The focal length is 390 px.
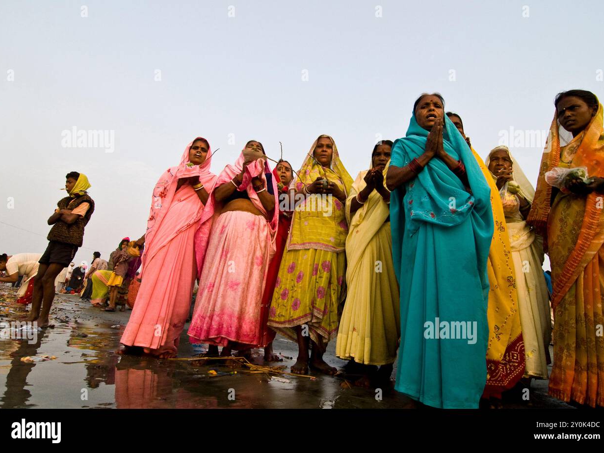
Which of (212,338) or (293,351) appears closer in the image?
(212,338)

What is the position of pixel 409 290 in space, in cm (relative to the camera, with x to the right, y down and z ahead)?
(82, 49, 297)

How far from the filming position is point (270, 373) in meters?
3.68

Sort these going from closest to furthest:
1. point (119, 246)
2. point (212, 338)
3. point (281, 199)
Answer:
point (212, 338)
point (281, 199)
point (119, 246)

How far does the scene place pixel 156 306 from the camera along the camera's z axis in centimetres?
436

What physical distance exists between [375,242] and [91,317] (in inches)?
286

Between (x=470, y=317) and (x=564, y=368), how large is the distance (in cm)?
101

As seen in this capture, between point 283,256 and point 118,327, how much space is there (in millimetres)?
4415

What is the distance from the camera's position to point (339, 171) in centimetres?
484

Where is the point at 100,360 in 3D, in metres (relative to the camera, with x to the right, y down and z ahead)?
(-1.94, 1.29, 3.77)

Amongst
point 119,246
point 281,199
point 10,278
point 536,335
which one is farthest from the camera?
point 119,246

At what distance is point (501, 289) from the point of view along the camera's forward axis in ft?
10.2

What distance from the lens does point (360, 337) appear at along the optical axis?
3538 mm

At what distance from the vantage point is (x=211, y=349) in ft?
14.6

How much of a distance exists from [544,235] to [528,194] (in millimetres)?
633

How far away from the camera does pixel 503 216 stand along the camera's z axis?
11.0 ft

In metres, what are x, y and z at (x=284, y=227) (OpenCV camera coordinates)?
(-0.23, 0.02, 5.04)

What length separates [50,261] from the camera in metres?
5.90

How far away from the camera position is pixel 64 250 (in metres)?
6.00

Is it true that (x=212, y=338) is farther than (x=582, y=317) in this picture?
Yes

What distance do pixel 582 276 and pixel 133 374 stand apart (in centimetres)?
370

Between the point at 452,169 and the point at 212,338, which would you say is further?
the point at 212,338
